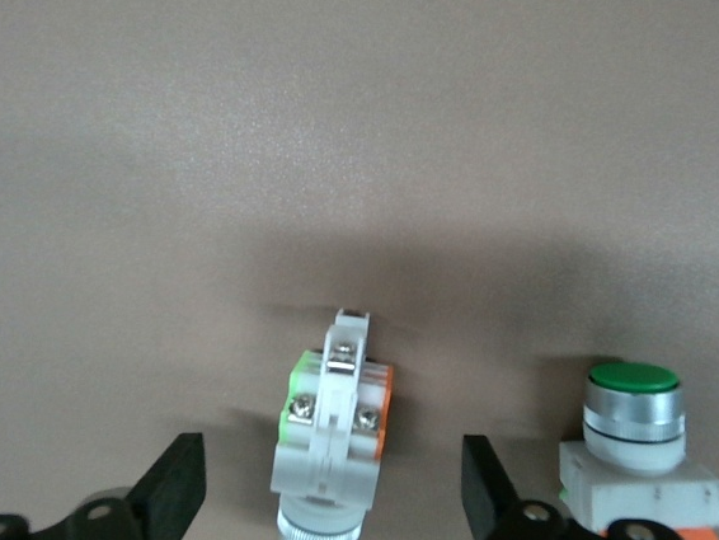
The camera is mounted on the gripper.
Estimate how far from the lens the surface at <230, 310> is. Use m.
0.17 meters.
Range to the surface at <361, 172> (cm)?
16 centimeters.
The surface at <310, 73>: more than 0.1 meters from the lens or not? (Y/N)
Y.
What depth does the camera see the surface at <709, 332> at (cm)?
16 centimeters.
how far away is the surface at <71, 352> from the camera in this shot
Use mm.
177 millimeters.
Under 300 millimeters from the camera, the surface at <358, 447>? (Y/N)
Y.
